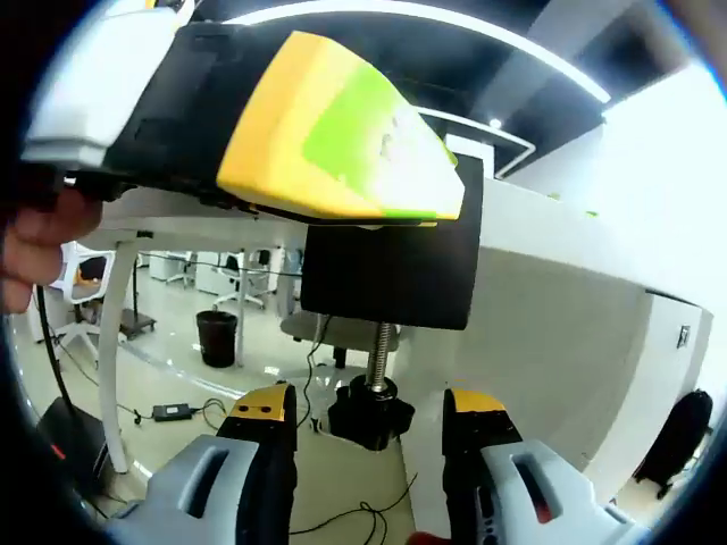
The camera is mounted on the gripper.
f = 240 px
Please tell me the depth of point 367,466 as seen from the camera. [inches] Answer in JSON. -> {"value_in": 26}
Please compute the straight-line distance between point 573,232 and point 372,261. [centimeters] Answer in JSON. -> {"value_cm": 8}
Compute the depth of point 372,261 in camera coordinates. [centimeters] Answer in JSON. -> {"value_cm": 7}
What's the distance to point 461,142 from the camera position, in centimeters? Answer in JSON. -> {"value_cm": 288}
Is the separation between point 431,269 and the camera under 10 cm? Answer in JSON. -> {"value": true}
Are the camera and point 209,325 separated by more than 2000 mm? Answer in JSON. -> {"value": false}
